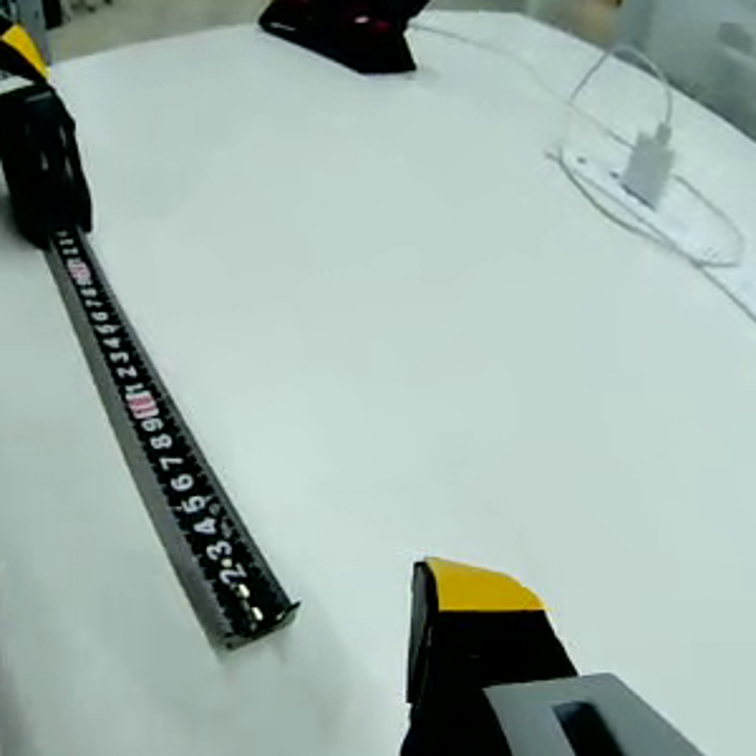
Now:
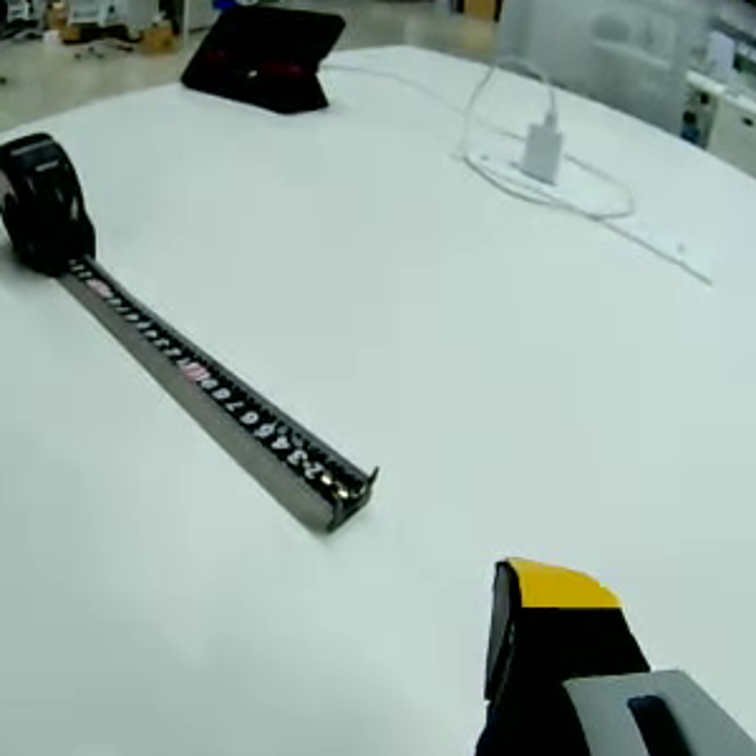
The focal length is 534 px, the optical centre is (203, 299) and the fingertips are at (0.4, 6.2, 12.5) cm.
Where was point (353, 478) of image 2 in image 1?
[274, 598]
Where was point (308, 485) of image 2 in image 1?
[217, 592]
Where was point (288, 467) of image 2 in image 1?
[203, 563]
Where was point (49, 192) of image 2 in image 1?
[36, 155]
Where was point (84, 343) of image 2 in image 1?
[48, 334]
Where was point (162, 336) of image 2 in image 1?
[124, 347]
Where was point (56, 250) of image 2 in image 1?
[46, 218]
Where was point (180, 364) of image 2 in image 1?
[128, 391]
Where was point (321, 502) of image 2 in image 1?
[226, 618]
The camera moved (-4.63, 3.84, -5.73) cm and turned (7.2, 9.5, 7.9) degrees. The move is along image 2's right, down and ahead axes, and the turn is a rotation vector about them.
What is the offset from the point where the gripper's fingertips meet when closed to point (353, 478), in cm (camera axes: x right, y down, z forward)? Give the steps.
Match in image 1: (274, 598)
Lens distortion: too large to triangulate
Depth by eye ≈ 19.7 cm
Right of the camera ≈ 5.9 cm
Down from the camera ≈ 7.0 cm
Offset = (right, down, depth) - fingertips = (5.9, 7.0, 19.7) - (0.4, 6.2, 12.5) = (5.5, 0.8, 7.2) cm
Between the fingers? no
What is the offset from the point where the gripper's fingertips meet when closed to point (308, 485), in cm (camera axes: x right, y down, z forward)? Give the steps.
Match in image 1: (217, 592)
Lens distortion: too large to triangulate
Depth by eye ≈ 19.8 cm
Right of the camera ≈ 4.1 cm
Down from the camera ≈ 7.3 cm
Offset = (right, down, depth) - fingertips = (4.1, 7.3, 19.8) - (0.4, 6.2, 12.5) = (3.7, 1.1, 7.3) cm
Between the fingers? no
